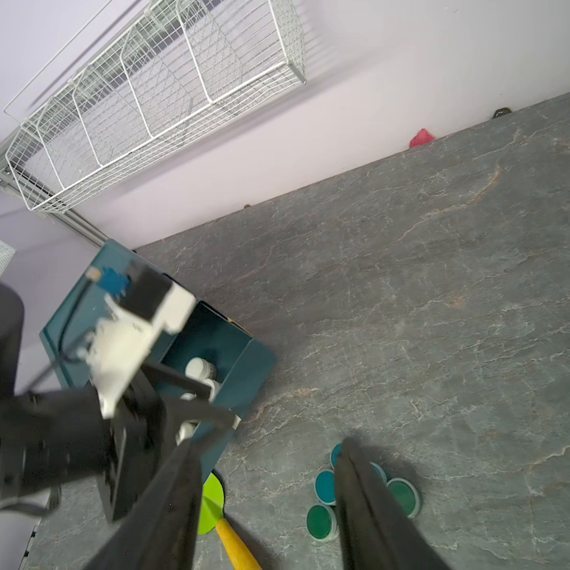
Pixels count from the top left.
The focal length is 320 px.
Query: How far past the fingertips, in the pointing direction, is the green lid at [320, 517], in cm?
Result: That'd be 15.7 cm.
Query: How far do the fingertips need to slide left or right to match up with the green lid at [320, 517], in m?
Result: Best guess: 0.064 m to the right.
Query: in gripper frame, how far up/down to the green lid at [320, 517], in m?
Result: It's 0.315 m down.
